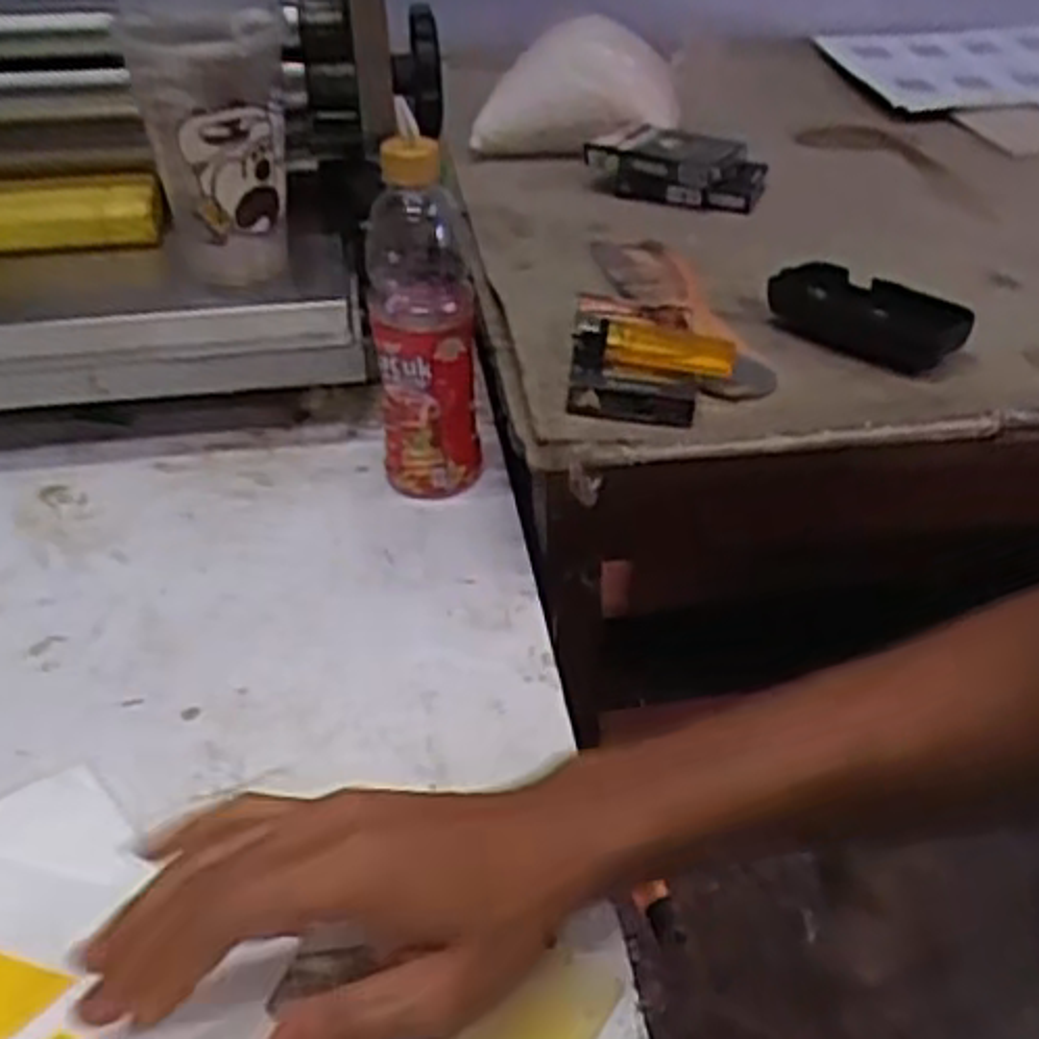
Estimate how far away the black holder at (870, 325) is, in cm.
66.0
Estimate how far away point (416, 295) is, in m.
0.65
